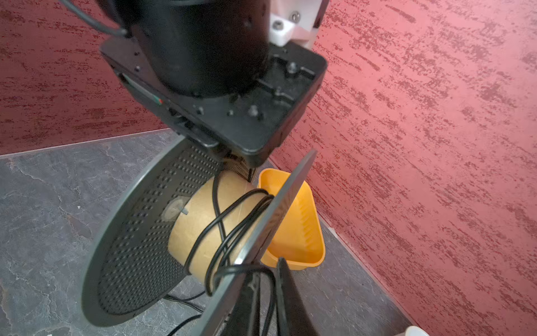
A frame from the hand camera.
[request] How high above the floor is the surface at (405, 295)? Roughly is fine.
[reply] 0.02 m
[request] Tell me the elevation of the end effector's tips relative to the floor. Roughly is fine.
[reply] 0.32 m
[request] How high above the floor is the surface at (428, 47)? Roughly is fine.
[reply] 0.44 m
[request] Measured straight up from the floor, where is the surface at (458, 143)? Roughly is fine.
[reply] 0.35 m
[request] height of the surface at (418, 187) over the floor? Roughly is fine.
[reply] 0.25 m
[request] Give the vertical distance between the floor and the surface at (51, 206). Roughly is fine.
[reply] 0.00 m
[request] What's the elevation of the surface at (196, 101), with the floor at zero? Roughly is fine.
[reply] 0.37 m
